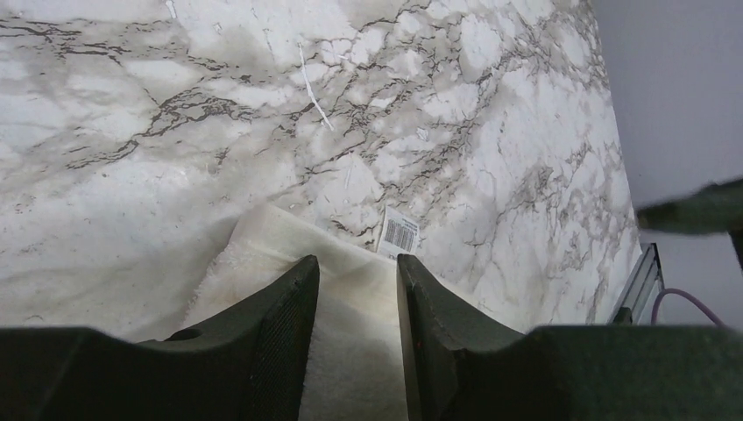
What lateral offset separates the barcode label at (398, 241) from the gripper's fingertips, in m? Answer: My estimate is 0.021 m to the right.
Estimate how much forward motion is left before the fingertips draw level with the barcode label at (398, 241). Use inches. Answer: 1.8 in along the approach axis.
